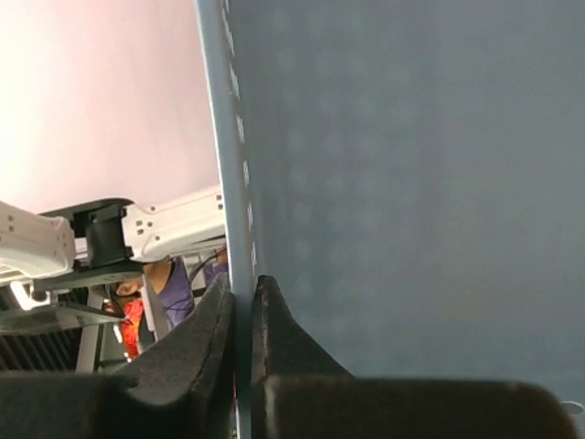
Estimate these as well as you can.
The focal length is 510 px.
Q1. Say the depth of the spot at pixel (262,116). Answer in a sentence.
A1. The spot at pixel (262,116) lies at roughly 19.4 centimeters from the camera.

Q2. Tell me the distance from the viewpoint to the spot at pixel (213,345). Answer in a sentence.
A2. Measured from the camera, the spot at pixel (213,345) is 9.0 centimeters away.

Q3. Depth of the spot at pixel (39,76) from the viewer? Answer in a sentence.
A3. The spot at pixel (39,76) lies at roughly 71.3 centimeters from the camera.

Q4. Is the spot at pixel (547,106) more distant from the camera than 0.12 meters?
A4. yes

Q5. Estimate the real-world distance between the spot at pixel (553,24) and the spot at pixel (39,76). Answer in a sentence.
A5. The segment joining the spot at pixel (553,24) and the spot at pixel (39,76) has a length of 70.7 centimeters.

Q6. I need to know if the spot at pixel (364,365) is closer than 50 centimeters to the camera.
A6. yes

